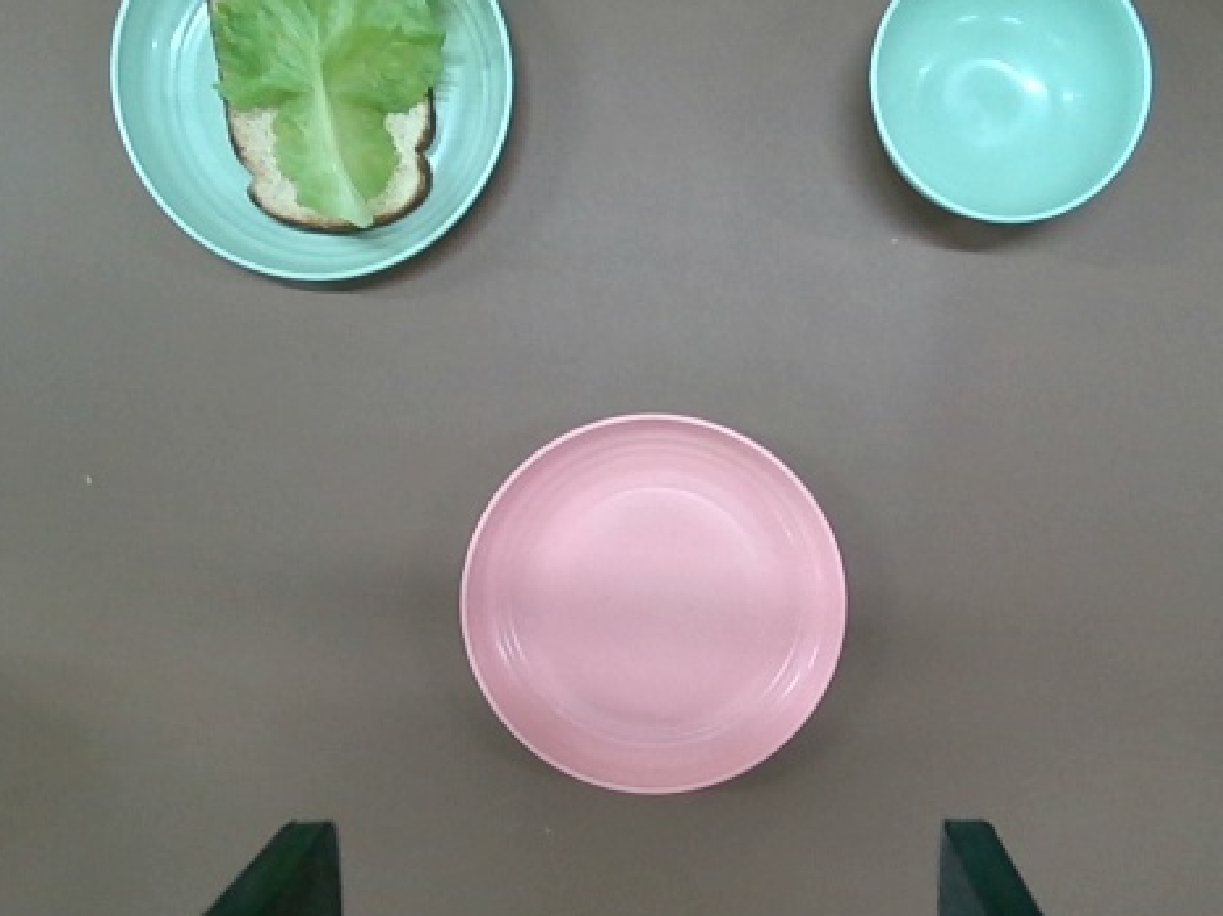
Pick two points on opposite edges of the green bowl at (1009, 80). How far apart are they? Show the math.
Actual size ~ 13.2 cm
Edge pixels: (870, 78), (1150, 78)
Size in pixels = 1150 - 870 = 280 px
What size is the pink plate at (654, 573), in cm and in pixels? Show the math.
Actual size ~ 19.7 cm
Edge pixels: (463, 603), (843, 603)
Size in pixels = 843 - 463 = 380 px
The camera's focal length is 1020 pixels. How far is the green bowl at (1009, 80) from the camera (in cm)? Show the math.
Depth = focal length * actual size / size in pixels = 1020 * 13.2 / 280 = 48.1 cm
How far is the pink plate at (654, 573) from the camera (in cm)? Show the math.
Depth = focal length * actual size / size in pixels = 1020 * 19.7 / 380 = 52.9 cm
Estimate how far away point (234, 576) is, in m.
0.543
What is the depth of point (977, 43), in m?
0.513
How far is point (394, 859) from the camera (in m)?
0.556
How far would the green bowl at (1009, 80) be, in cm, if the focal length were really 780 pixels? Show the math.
Depth = focal length * actual size / size in pixels = 780 * 13.2 / 280 = 36.8 cm
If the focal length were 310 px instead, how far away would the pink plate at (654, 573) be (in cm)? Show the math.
Depth = focal length * actual size / size in pixels = 310 * 19.7 / 380 = 16.1 cm
